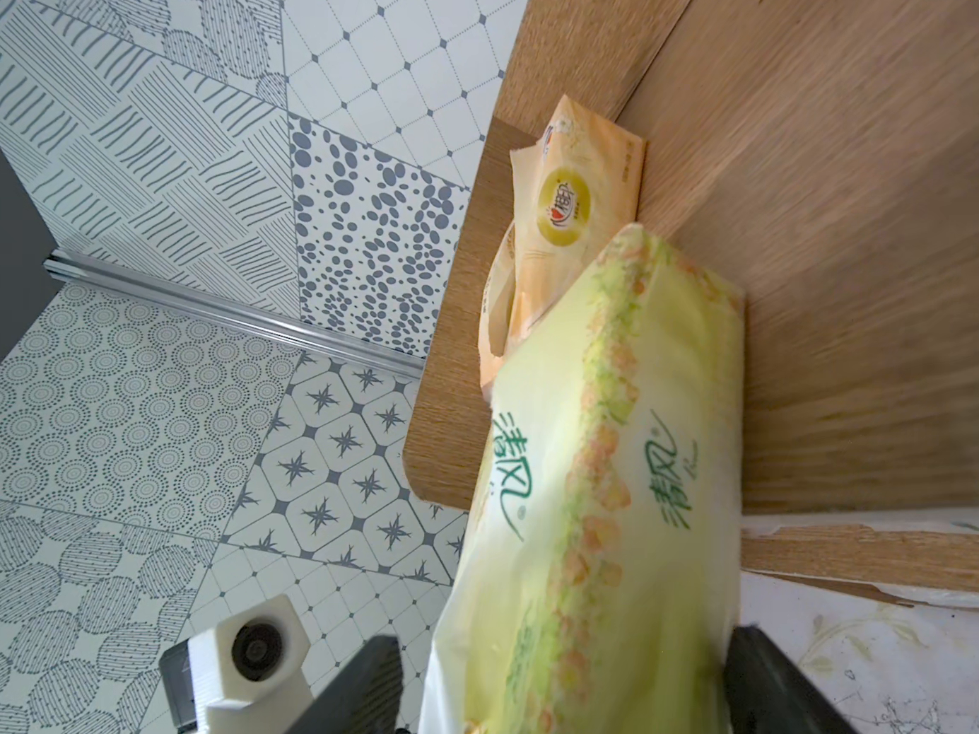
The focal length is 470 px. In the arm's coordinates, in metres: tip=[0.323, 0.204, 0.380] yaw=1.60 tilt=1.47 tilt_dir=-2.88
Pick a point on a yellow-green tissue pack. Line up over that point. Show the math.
Yellow-green tissue pack: pixel (572, 682)
Where the gripper would land: (736, 693)
Error right in the picture ≈ 0.014 m, ignoring height (the point only appears left of the landing spot because of the viewpoint)
Error up in the picture ≈ -0.009 m, ignoring height (the point only appears above the landing spot because of the viewpoint)
Picture right, in the arm's axes = (cos(yaw), sin(yaw)) = (cos(1.60), sin(1.60)) = (-0.029, 1.000)
Picture up, in the arm's axes = (-sin(yaw), cos(yaw)) = (-1.000, -0.029)
Move = error right · picture right + error up · picture up = 0.014 · (-0.029, 1.000) + (-0.009) · (-1.000, -0.029) = (0.009, 0.014) m
New position = tip + move = (0.323, 0.204) + (0.009, 0.014) = (0.332, 0.218) m
Distance to move = √(0.009² + 0.014²) = 0.017 m
Lined up before the move (within 0.02 m)? 0.017 < 0.02, so yes
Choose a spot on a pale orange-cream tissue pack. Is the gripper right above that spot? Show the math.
Pale orange-cream tissue pack: pixel (577, 175)
Where the gripper would land: (736, 693)
Error right in the picture ≈ 0.025 m, ignoring height (the point only appears left of the landing spot because of the viewpoint)
Error up in the picture ≈ 0.190 m
Picture right, in the arm's axes = (cos(yaw), sin(yaw)) = (cos(1.60), sin(1.60)) = (-0.029, 1.000)
Picture up, in the arm's axes = (-sin(yaw), cos(yaw)) = (-1.000, -0.029)
Move = error right · picture right + error up · picture up = 0.025 · (-0.029, 1.000) + 0.190 · (-1.000, -0.029) = (-0.191, 0.019) m
New position = tip + move = (0.323, 0.204) + (-0.191, 0.019) = (0.132, 0.223) m
Distance to move = √((-0.191)² + 0.019²) = 0.192 m
Lined up (within 0.02 m)? 0.192 ≥ 0.02, so no
